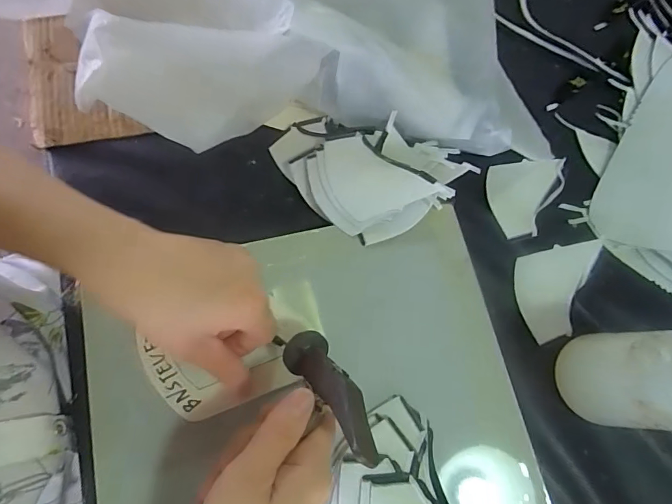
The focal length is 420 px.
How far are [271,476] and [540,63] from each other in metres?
0.42

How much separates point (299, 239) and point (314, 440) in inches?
5.86

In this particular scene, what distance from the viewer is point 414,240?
32.9 centimetres

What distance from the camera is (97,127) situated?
36.0 centimetres

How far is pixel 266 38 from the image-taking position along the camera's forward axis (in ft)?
0.94

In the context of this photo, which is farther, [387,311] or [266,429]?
[387,311]

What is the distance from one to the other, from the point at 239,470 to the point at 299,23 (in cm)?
27.3

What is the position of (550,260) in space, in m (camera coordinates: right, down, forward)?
(0.175, 0.007, 0.344)

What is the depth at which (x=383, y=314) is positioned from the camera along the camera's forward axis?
0.33 meters

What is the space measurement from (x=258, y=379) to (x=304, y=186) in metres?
0.15

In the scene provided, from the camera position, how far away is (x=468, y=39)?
329mm

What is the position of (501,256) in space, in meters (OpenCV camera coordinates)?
(0.138, 0.004, 0.351)

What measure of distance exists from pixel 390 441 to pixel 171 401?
0.15 m

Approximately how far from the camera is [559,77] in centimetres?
40.4

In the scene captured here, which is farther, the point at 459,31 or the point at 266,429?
the point at 459,31

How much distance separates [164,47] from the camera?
0.29 meters

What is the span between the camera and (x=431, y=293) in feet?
1.08

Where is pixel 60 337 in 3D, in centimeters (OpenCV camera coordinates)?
(-22.7, 7.0, 34.8)

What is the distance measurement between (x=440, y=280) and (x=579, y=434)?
0.15 meters

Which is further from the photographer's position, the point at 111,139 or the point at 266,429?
the point at 111,139

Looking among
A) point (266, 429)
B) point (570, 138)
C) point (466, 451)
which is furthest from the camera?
point (570, 138)

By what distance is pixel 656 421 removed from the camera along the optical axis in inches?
9.72

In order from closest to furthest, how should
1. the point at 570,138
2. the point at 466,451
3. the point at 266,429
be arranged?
1. the point at 266,429
2. the point at 466,451
3. the point at 570,138
